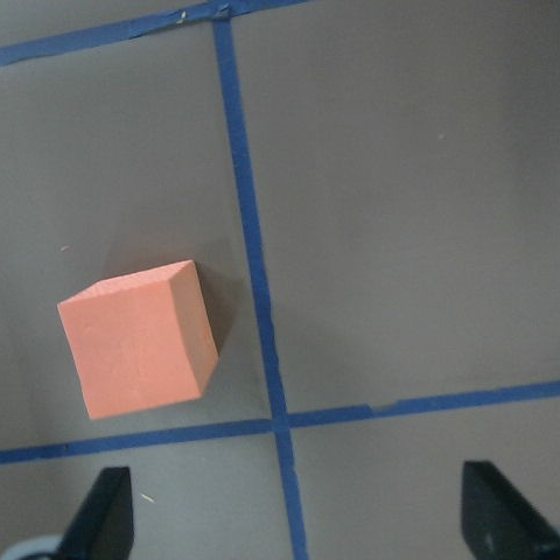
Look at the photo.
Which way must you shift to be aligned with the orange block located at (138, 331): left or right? Pretty sure it's left.
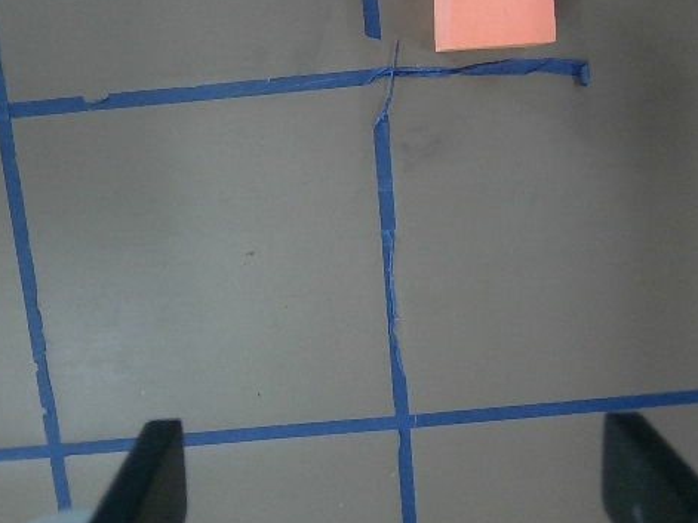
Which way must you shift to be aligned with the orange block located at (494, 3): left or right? Pretty sure it's right.
